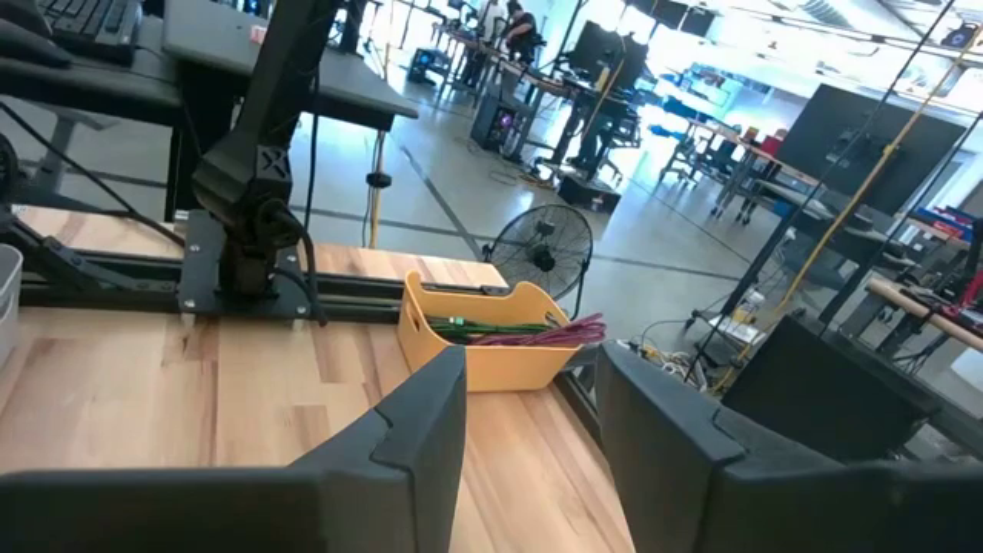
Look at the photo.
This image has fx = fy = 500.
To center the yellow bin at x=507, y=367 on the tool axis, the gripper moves 1.2cm to the right and 22.9cm down.
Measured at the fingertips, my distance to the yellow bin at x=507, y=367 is 44.7cm.
